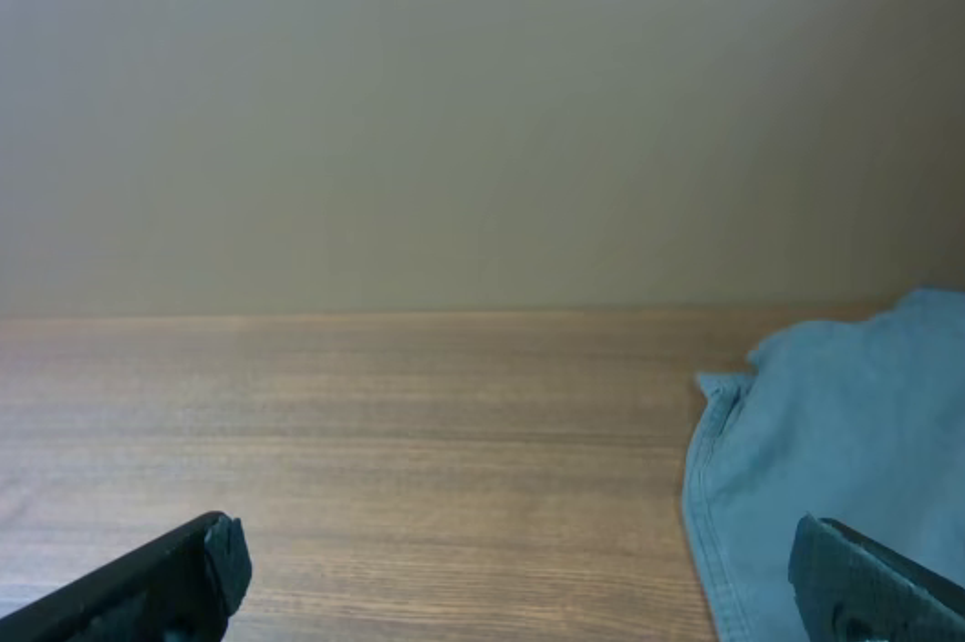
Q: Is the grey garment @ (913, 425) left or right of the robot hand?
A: right
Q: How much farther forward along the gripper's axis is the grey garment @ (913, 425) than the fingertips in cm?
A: 20.9 centimeters
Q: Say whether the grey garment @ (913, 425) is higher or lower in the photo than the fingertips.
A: higher
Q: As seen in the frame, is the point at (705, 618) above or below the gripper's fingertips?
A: below
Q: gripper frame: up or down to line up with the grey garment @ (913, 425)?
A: down
